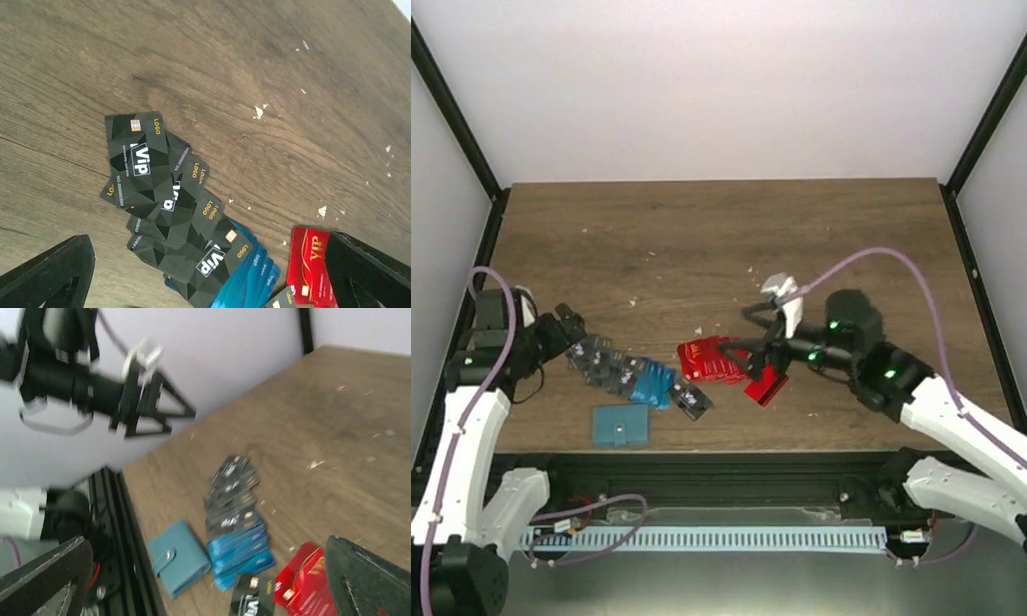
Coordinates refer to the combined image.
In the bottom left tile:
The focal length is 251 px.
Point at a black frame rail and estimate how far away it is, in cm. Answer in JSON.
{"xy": [122, 519], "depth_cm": 52.6}
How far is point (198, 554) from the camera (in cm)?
38.0
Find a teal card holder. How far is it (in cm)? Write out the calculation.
Pixel: (176, 558)
Edges: (155, 574), (199, 541)
Span in the image = sqrt((199 - 155)^2 + (574 - 541)^2) = 55 px
Actual span: about 8.2 cm
Distance from the camera = focal length * actual span / span in the image = 251 * 8.2 / 55 = 37.4 cm
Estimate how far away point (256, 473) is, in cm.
47.8
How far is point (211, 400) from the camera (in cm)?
76.2
